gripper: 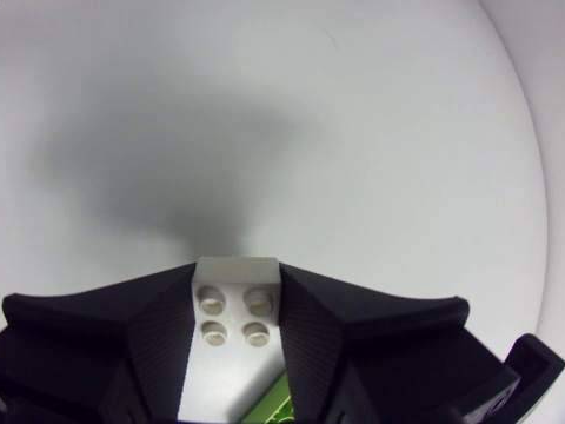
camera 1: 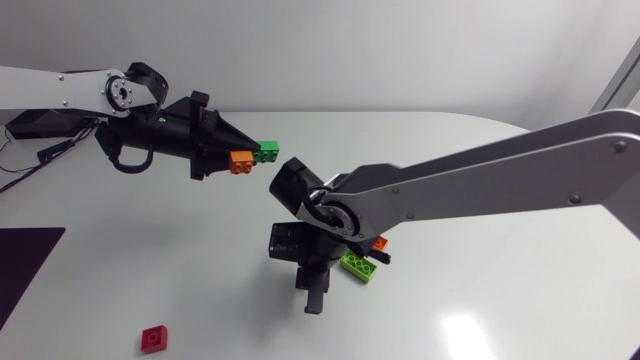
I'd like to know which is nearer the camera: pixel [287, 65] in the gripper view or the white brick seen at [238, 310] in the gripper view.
The white brick seen at [238, 310] in the gripper view

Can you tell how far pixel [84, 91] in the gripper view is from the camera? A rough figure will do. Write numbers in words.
Five inches

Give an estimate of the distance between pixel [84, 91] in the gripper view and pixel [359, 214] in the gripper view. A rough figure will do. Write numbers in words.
Seven inches

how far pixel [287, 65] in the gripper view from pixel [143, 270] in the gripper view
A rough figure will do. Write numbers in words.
Six inches

